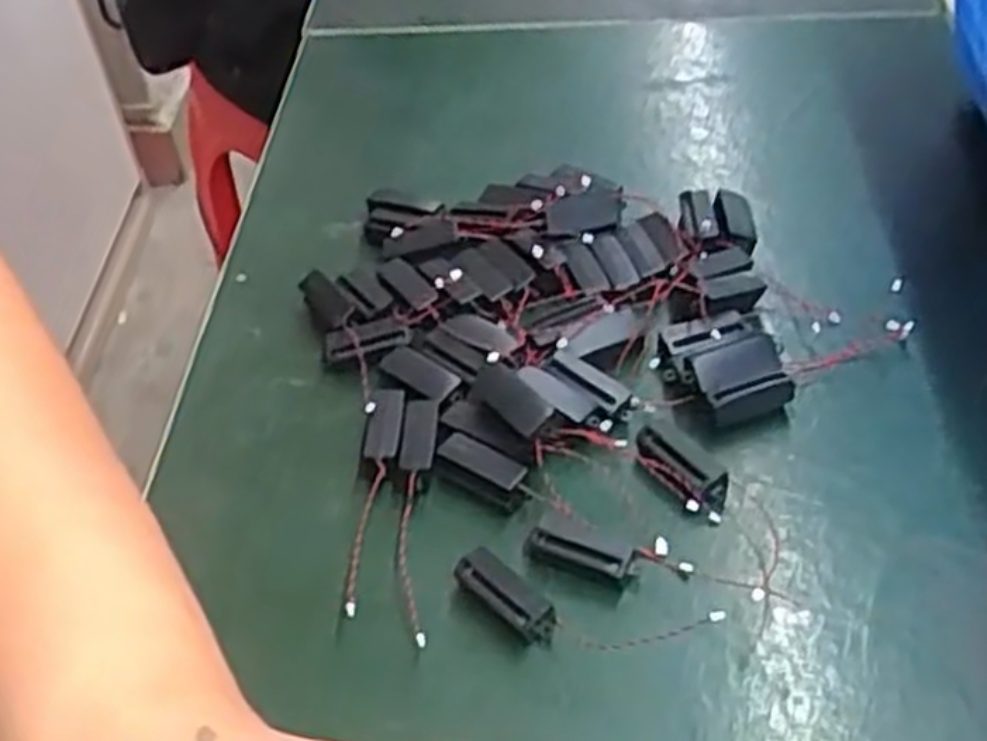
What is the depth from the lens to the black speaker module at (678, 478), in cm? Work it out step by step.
Edge pixels: (638, 431), (724, 508)
Physical size across the line of sight ≈ 3.3 cm
Apparent size = sqrt((724 - 638)^2 + (508 - 431)^2) = 115 px
Focal length ≈ 1080 px
Depth = focal length * physical size / apparent size = 1080 * 3.3 / 115 = 31.0 cm
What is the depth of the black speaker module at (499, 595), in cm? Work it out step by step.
Edge pixels: (460, 558), (553, 635)
Physical size across the line of sight ≈ 3.2 cm
Apparent size = sqrt((553 - 460)^2 + (635 - 558)^2) = 121 px
Depth = focal length * physical size / apparent size = 1080 * 3.2 / 121 = 28.6 cm
